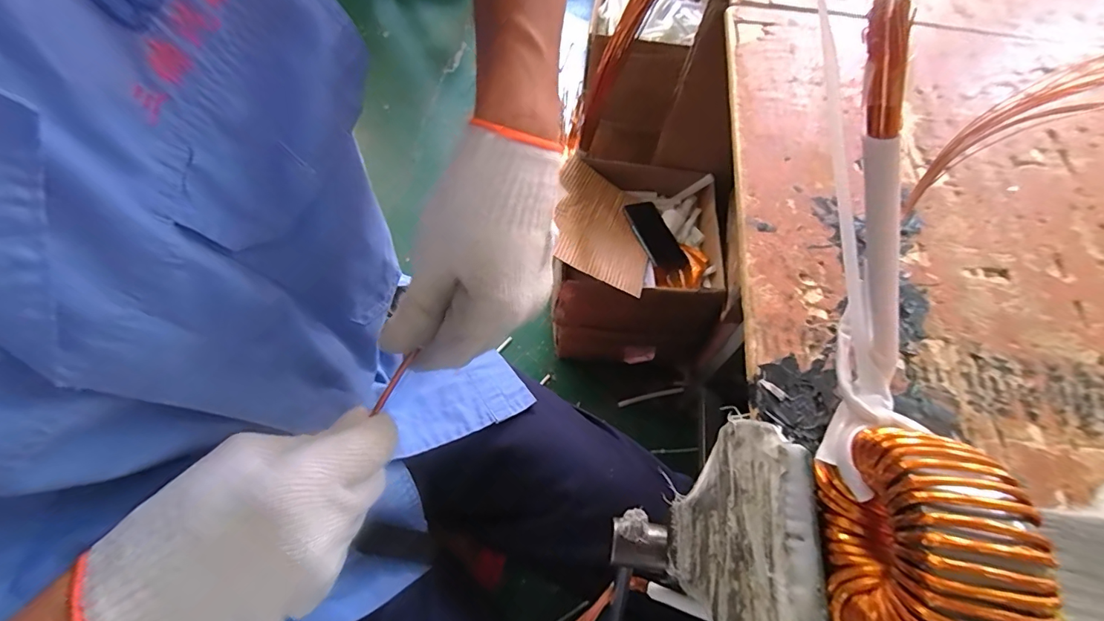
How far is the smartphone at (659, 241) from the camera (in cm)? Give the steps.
Edges: (634, 203), (676, 270)
Physical span parallel to the image plane ≈ 16.5 cm
Apparent span = √((676 - 634)² + (270 - 203)²) = 79 px
Focal length ≈ 480 px
Depth = focal length · physical span / apparent span = 480 · 16.5 / 79 = 100.3 cm
